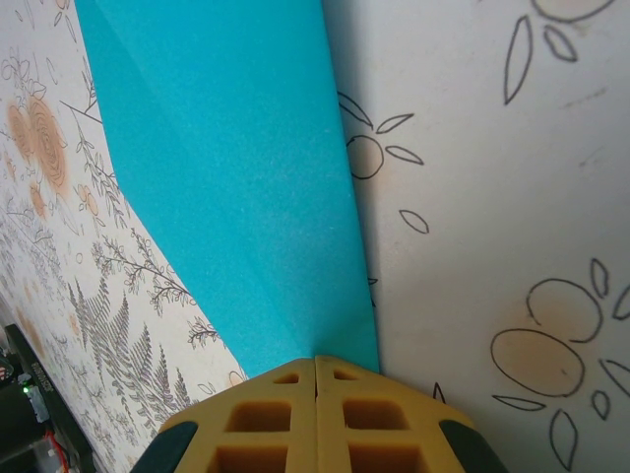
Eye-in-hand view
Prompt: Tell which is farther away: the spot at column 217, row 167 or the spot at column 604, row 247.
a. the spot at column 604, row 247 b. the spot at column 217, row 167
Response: b.

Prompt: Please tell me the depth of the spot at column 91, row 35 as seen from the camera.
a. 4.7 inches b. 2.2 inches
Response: a.

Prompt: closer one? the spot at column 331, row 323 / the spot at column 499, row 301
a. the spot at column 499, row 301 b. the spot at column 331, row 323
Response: a.

